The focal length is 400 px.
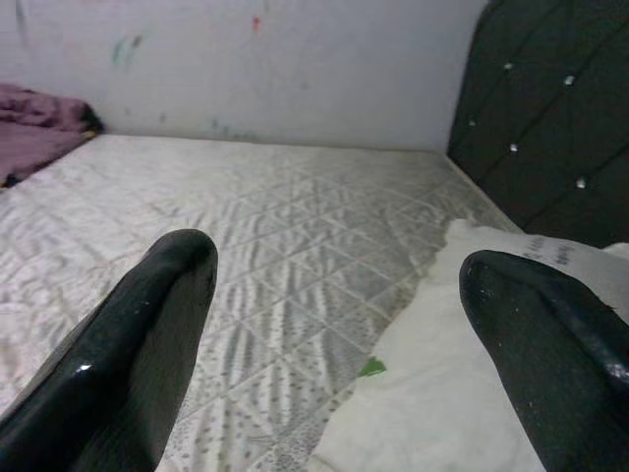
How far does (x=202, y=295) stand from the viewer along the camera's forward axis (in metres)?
0.093

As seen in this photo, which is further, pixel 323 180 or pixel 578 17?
pixel 323 180

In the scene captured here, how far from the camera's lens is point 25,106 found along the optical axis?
1.278 meters

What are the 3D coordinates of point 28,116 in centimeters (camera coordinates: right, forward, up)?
(-92.5, 127.8, 38.3)

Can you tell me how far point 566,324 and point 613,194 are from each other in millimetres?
818

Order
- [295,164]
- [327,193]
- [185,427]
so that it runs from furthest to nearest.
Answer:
[295,164], [327,193], [185,427]

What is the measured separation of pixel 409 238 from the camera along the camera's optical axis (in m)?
0.911

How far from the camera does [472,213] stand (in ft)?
3.426

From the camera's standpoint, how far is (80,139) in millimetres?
1269

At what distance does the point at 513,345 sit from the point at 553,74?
101.1 centimetres

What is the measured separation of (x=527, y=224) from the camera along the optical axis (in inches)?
37.38

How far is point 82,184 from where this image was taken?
103.2cm

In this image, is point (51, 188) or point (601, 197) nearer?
point (601, 197)

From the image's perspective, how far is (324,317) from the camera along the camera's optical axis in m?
0.665

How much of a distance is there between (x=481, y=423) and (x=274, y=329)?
13.79 inches

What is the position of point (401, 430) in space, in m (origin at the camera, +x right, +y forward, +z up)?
(0.078, 0.363, -0.178)

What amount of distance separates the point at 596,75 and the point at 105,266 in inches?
39.41

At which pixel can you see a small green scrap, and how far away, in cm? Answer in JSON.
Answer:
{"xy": [372, 367], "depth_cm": 45.0}
